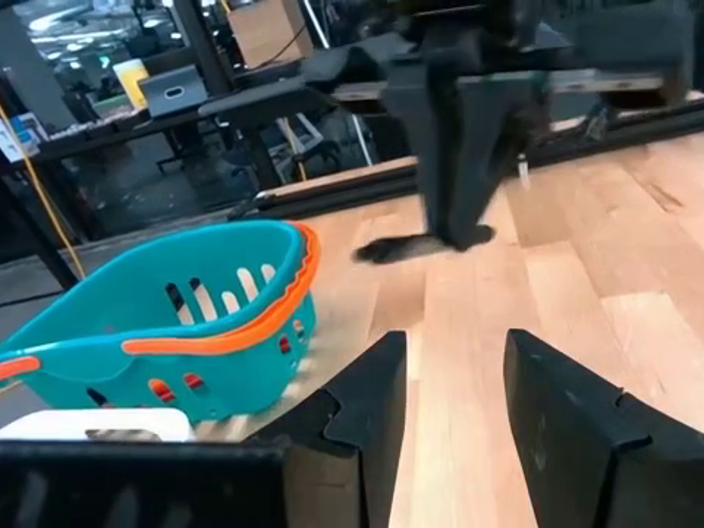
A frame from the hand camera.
Measured against the claw, the basket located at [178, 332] lies left.
The basket lies at roughly 0.288m from the camera.
